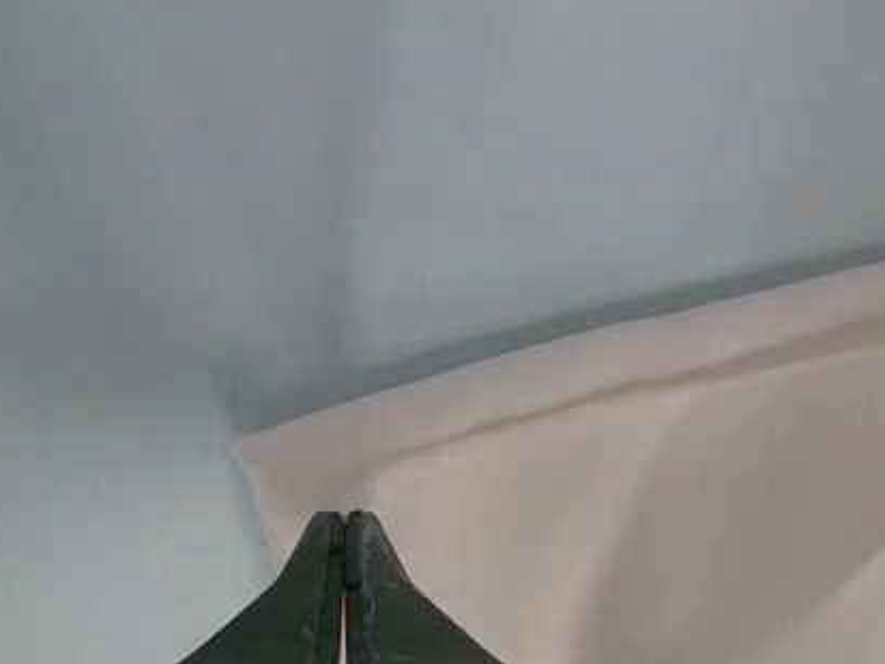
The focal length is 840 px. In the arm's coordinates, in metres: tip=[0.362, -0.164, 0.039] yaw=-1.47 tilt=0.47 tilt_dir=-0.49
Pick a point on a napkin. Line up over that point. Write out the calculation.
Napkin: pixel (669, 493)
Going straight down, the gripper lands at: (307, 457)
Gap right in the picture ≈ 0.091 m
Gap up in the picture ≈ -0.025 m
Picture right, in the arm's axes = (cos(yaw), sin(yaw)) = (cos(-1.47), sin(-1.47)) = (0.101, -0.995)
Picture up, in the arm's axes = (-sin(yaw), cos(yaw)) = (0.995, 0.101)
Move = gap right × picture right + gap up × picture up = 0.091 × (0.101, -0.995) + (-0.025) × (0.995, 0.101) = (-0.016, -0.093) m
New position = tip + move = (0.362, -0.164) + (-0.016, -0.093) = (0.346, -0.257) m
Distance to move = √((-0.016)² + (-0.093)²) = 0.094 m
Lined up before moving (within 0.02 m)? 0.094 ≥ 0.02, so no
